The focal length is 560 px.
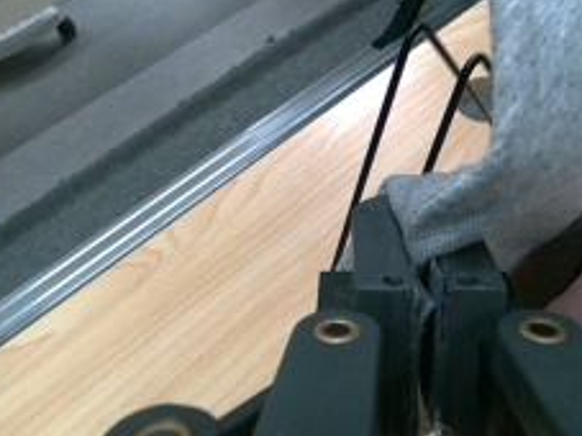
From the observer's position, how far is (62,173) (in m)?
1.344

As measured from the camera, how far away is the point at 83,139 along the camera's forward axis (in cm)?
139.9

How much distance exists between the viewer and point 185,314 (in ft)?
1.147

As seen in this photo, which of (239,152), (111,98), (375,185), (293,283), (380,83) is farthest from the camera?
(111,98)

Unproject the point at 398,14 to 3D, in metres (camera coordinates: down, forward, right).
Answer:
(-0.508, 1.353, 0.270)

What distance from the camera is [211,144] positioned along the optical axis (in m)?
1.292

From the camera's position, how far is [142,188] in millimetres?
1259

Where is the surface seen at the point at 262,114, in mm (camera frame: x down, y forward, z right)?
(-245, 1317, -63)

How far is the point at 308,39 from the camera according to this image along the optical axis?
145.1 cm

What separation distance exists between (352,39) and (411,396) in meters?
1.432

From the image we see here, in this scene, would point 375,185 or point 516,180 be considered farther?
point 375,185

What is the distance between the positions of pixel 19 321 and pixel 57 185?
34.0cm

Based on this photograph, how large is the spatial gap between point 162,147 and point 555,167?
1.296 metres

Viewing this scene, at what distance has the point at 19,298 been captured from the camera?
45.31 inches

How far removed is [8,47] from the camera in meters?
1.576

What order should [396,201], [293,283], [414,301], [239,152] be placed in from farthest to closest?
1. [239,152]
2. [293,283]
3. [396,201]
4. [414,301]

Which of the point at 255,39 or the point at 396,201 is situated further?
the point at 255,39

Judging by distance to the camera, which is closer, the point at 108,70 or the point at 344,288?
the point at 344,288

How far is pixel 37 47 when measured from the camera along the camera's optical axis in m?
1.687

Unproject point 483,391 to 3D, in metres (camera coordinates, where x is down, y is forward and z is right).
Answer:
(0.025, 0.077, 0.028)

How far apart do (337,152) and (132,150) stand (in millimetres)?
1029

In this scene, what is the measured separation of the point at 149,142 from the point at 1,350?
1023 mm

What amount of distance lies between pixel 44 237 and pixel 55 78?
1.820ft
